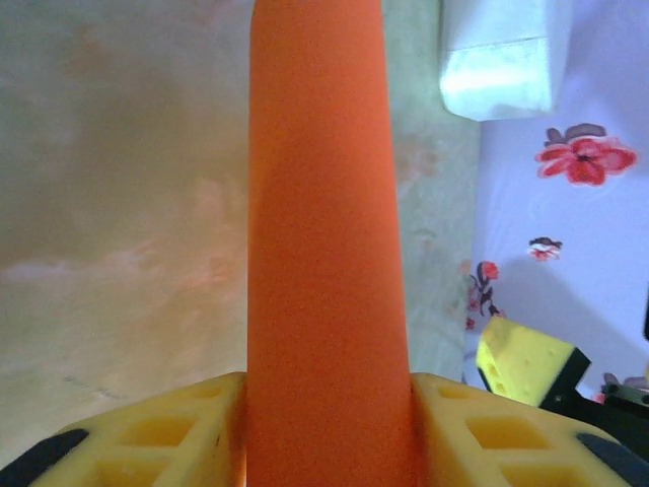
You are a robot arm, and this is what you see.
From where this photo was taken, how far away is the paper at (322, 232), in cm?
7.7 cm.
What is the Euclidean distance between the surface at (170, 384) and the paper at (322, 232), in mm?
93 mm.
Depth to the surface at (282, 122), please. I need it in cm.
8.4 cm.
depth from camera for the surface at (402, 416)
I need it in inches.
3.0 in.
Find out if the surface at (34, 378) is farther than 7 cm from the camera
Yes.
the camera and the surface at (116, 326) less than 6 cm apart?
No.
